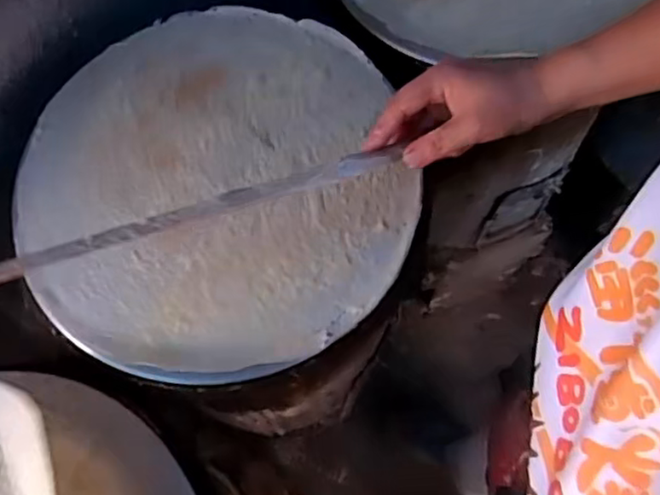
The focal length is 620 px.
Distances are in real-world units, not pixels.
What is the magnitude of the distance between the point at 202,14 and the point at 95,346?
35.3 centimetres

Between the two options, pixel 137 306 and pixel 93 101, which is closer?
pixel 137 306

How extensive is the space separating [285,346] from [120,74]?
1.043 ft

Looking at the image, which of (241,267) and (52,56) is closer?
(241,267)

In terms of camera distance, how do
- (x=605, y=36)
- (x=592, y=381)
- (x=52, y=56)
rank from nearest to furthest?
(x=592, y=381)
(x=605, y=36)
(x=52, y=56)

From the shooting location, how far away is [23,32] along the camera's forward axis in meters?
0.64

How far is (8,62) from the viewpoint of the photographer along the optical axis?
646 millimetres

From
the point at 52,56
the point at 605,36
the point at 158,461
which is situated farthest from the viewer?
the point at 52,56

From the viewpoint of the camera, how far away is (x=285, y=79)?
0.60 m

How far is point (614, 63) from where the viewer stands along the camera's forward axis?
1.455 feet

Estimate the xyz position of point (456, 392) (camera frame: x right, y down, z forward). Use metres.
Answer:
(0.248, 0.283, 1.307)

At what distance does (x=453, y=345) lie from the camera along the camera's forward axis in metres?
1.48

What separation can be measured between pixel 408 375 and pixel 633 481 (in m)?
1.02

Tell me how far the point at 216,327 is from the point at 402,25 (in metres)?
0.37

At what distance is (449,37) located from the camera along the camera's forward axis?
645 mm

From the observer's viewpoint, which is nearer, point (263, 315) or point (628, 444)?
point (628, 444)

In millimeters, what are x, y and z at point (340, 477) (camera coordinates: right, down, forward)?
(16, 453, 1303)

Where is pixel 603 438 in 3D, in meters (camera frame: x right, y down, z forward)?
(0.122, 0.084, 0.303)

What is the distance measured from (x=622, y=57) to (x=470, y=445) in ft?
2.97

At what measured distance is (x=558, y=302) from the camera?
1.196 feet

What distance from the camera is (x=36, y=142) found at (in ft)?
1.93

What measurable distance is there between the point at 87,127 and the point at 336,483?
0.96 meters

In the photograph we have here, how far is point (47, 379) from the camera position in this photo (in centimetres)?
51.0
